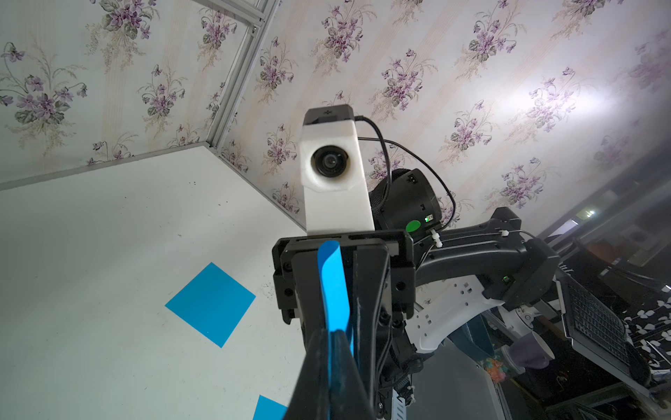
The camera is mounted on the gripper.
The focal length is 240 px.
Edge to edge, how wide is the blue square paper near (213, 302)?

I'd estimate 119 mm.

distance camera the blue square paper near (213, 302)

About 455 mm.

